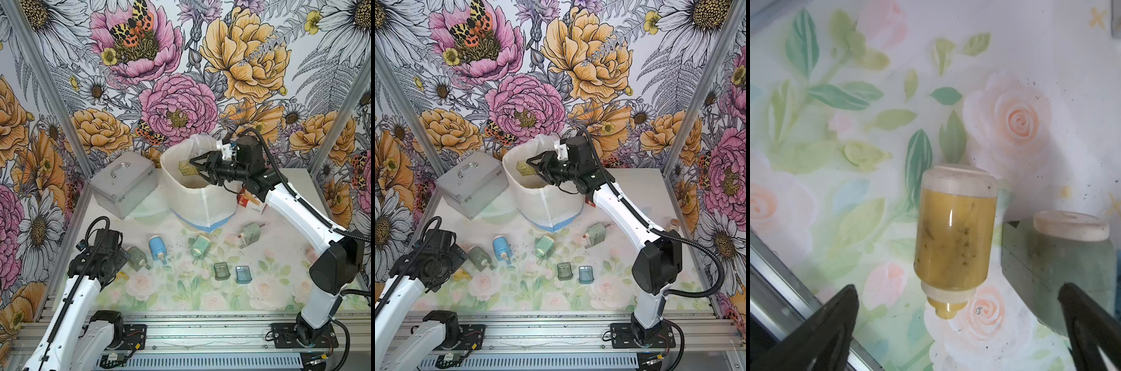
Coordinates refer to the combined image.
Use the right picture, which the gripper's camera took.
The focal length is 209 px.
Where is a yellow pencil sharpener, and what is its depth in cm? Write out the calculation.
Position in the image: (954, 238)
Endpoints: (916, 238), (991, 245)
Span in the image = √((991 − 916)² + (245 − 238)²) = 75 px
Physical span ≈ 4.5 cm
Depth = focal length × physical span / span in the image = 209 × 4.5 / 75 = 12.5 cm
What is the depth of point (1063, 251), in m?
0.132
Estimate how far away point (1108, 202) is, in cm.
23.1
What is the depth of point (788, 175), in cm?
17.4
